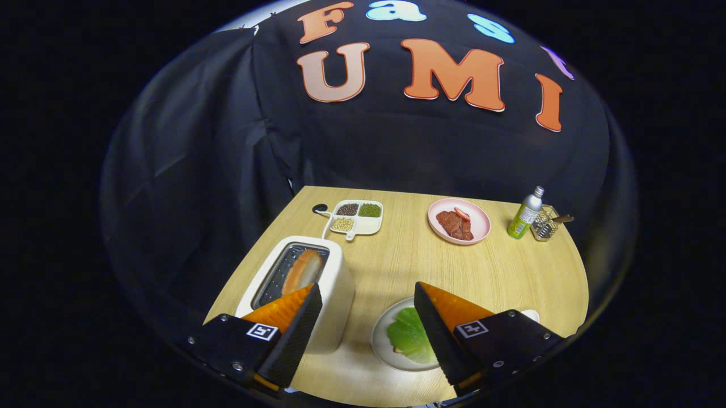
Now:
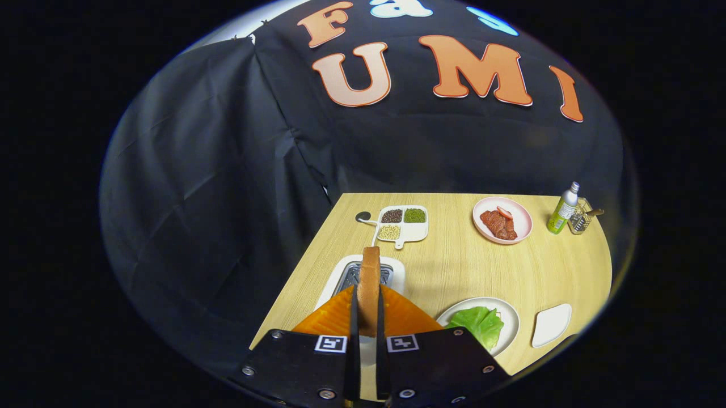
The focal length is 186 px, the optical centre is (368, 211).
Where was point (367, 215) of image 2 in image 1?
[324, 207]
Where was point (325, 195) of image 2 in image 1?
[288, 187]
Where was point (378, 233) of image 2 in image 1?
[331, 224]
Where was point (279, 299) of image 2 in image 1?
[229, 282]
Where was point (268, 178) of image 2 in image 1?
[236, 166]
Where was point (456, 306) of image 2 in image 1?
[401, 303]
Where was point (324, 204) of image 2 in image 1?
[287, 194]
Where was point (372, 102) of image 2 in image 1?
[344, 99]
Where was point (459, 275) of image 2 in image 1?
[408, 271]
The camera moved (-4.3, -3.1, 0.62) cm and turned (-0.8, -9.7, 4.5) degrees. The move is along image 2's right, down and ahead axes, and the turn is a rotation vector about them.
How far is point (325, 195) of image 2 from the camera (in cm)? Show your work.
In image 1: (288, 187)
Lens distortion: small
Corrected for the turn = (288, 187) rotated by (0.8, 9.7, -4.5) degrees = (321, 191)
Disparity in x = 321 − 325 = -4 px, too small to triangulate
Depth by eye ≈ 103.4 cm
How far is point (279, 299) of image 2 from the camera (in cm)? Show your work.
In image 1: (229, 282)
Lens distortion: too large to triangulate
Depth by eye ≈ 40.5 cm
